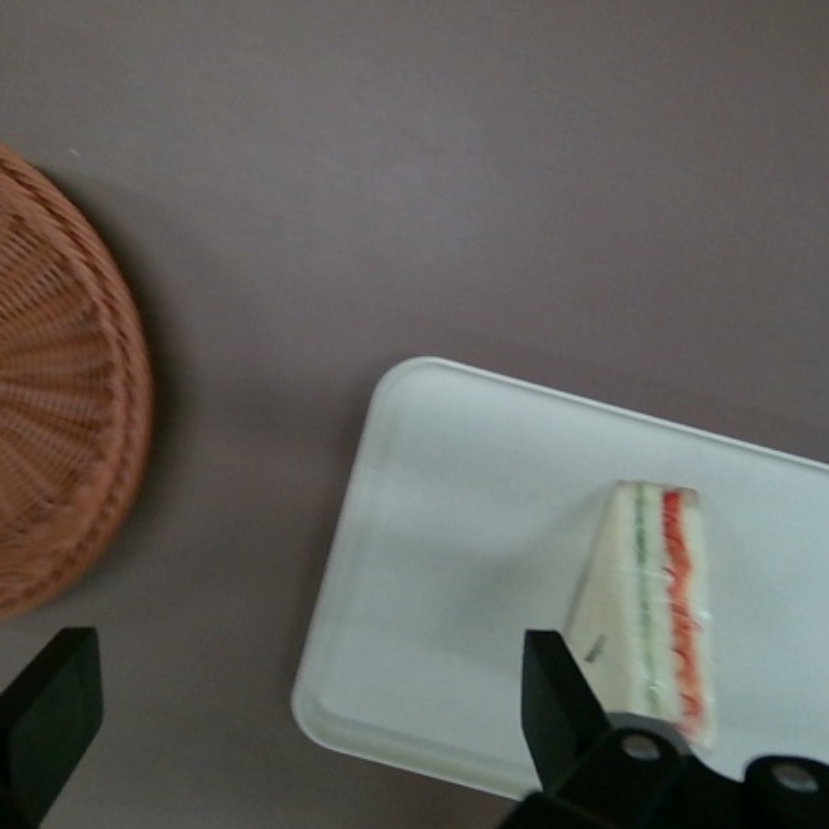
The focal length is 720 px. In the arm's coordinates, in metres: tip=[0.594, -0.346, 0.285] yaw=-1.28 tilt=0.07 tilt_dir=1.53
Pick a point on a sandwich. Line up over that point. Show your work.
Sandwich: pixel (650, 600)
Where the gripper would land: (377, 430)
Error right in the picture: about 0.149 m
Error up in the picture: about -0.083 m
Picture right, in the arm's axes = (cos(yaw), sin(yaw)) = (cos(-1.28), sin(-1.28)) = (0.287, -0.958)
Picture up, in the arm's axes = (-sin(yaw), cos(yaw)) = (0.958, 0.287)
Move = error right * picture right + error up * picture up = 0.149 * (0.287, -0.958) + (-0.083) * (0.958, 0.287) = (-0.037, -0.167) m
Target = tip + move = (0.594, -0.346) + (-0.037, -0.167) = (0.557, -0.513) m
Distance to move = sqrt((-0.037)^2 + (-0.167)^2) = 0.171 m
Lined up to begin with (within 0.02 m)? 0.171 >= 0.02, so no
